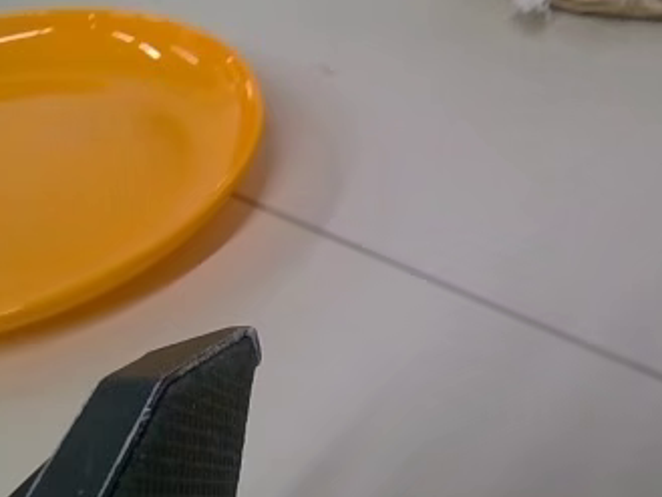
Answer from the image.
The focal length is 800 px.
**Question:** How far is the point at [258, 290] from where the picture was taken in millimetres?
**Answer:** From the viewpoint of this photo, the point at [258, 290] is 249 millimeters away.

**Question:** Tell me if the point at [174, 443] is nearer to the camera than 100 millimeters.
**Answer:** yep

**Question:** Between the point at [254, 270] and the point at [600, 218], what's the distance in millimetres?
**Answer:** The real-world distance between the point at [254, 270] and the point at [600, 218] is approximately 119 millimeters.

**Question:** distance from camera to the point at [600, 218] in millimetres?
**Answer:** The distance from the camera to the point at [600, 218] is 268 millimeters.

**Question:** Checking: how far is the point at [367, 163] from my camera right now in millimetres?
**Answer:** The point at [367, 163] is at a depth of 303 millimeters.

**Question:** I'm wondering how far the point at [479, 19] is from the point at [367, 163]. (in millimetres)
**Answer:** The Euclidean distance from the point at [367, 163] to the point at [479, 19] measures 132 millimeters.

